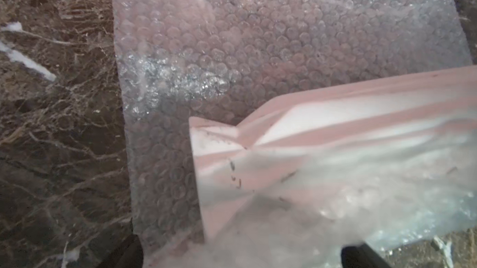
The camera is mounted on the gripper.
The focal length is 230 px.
Query: What move in the gripper's own frame would carry the fingertips to the bubble wrap sheet at (261, 6)? [millimetres]
Result: Right 17 millimetres, up 76 millimetres, forward 145 millimetres.
